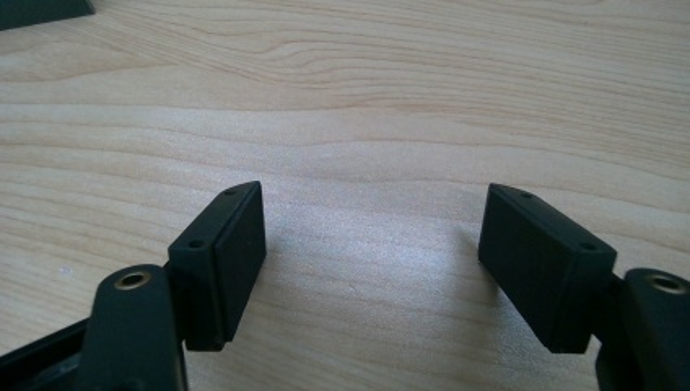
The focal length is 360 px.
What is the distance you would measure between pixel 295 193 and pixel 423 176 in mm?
43

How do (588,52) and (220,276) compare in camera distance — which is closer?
(220,276)

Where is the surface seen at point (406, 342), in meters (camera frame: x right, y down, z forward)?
(0.016, 0.039, 0.093)

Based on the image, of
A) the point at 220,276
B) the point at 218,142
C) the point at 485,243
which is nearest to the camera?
the point at 220,276

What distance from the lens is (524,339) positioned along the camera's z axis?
94 millimetres

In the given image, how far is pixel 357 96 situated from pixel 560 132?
0.248ft

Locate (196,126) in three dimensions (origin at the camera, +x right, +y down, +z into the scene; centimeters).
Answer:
(-5.3, -2.5, 12.7)

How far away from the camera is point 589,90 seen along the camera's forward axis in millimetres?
138

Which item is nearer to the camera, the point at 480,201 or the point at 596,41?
the point at 480,201

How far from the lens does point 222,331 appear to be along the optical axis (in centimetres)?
6.7

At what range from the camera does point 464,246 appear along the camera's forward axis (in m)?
0.107

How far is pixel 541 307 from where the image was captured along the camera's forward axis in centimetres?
7.1

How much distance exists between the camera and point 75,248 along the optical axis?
0.105 m

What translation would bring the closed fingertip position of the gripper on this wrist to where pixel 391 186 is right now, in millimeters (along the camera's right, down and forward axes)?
(7, -9, 4)

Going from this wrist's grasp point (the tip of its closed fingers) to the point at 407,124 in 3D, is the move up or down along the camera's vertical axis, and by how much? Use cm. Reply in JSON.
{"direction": "up", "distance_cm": 3.2}

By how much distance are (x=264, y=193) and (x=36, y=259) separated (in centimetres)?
6.8

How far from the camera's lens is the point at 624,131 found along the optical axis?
0.424ft

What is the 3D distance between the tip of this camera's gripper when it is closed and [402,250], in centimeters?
1.5

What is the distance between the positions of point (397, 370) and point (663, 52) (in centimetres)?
17.1

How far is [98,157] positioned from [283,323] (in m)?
0.087

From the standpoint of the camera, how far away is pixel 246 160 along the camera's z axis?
0.120 meters

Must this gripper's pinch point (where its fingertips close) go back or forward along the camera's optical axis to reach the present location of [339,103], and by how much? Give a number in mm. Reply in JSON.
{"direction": "forward", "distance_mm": 20}

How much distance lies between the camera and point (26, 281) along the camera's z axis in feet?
0.329

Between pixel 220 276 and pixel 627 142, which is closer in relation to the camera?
pixel 220 276

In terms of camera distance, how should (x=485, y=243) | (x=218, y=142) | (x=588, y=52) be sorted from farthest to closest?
(x=588, y=52)
(x=218, y=142)
(x=485, y=243)

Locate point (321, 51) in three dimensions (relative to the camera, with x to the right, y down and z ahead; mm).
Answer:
(-10, -60, 146)

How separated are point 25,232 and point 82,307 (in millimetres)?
33
